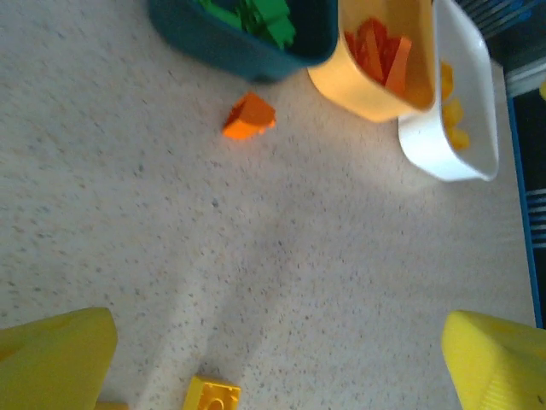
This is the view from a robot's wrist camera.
How far does the surface at [428, 398] lie from the point of view of this shot, in cm? -> approx. 39.0 cm
Which is farther away in this picture, the surface at [406, 52] or the surface at [29, 237]? -> the surface at [406, 52]
What's the camera's distance to the surface at [246, 120], in cm? -> approx. 27.0 cm
How far off is the surface at [229, 102] from the surface at [246, 120], in cm? -> approx. 4.4 cm
What distance separates the surface at [428, 398] from the surface at [406, 52], in cm? -> approx. 41.0 cm
For this image, determine the depth of the surface at [447, 38]. Give it in cm. -> approx. 50.3 cm
Give me the depth of the surface at [270, 260]. Give it in cm. -> approx. 29.8 cm
Give the depth of the surface at [229, 102] relative to the camera. Give it in cm. -> approx. 30.2 cm
